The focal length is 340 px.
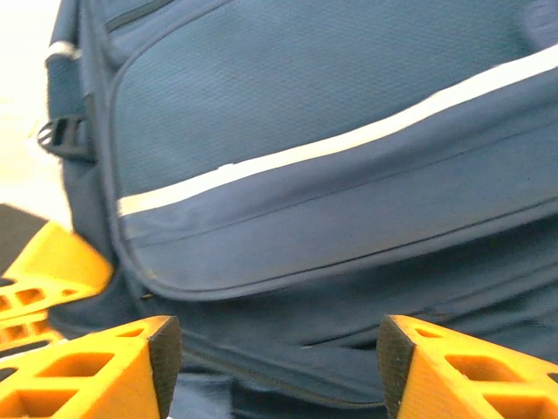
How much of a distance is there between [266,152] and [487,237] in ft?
0.322

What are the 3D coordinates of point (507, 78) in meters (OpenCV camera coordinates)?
(0.084, -0.048, 0.125)

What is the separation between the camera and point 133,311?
0.169 meters

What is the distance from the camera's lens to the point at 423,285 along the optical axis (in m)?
0.137

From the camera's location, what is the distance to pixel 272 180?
155 mm

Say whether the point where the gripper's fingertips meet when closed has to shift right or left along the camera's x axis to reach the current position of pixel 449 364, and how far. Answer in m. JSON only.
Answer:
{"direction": "right", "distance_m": 0.033}

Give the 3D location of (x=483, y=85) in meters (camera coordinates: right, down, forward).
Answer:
(0.077, -0.047, 0.128)

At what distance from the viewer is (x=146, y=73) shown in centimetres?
20.4

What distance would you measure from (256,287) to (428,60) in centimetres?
11.9

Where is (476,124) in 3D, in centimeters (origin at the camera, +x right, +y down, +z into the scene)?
(7.5, -3.2, 12.9)

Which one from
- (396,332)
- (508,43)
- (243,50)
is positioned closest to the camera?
(396,332)

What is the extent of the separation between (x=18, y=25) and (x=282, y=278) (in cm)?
48.1

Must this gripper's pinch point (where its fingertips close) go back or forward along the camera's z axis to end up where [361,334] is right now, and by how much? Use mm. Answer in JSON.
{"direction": "forward", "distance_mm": 51}

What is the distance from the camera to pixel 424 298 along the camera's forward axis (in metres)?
0.137

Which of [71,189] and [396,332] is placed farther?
[71,189]

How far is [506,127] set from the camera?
0.126m

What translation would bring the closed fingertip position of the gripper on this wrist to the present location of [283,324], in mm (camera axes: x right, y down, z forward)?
(1, 17, 62)

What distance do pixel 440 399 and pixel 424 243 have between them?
0.253 ft

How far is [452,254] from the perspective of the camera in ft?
0.436

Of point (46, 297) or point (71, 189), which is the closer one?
point (46, 297)

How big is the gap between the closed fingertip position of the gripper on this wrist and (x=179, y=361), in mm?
30

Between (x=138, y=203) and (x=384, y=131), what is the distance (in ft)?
0.408

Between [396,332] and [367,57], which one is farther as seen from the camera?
[367,57]

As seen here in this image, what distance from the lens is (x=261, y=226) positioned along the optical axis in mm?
152

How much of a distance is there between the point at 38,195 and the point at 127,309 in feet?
0.871

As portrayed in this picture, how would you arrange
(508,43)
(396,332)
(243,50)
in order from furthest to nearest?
(243,50) > (508,43) > (396,332)

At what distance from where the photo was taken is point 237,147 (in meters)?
0.165
